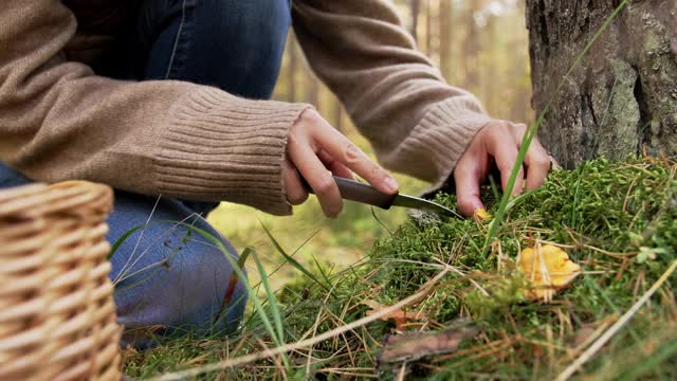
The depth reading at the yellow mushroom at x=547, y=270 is 29 inches.
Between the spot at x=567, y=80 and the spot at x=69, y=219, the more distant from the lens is the spot at x=567, y=80.
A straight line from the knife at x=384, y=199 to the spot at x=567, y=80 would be 9 inches long.
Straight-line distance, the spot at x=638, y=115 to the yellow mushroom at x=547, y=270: 9 inches.
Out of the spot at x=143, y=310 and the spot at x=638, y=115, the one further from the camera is the spot at x=143, y=310.
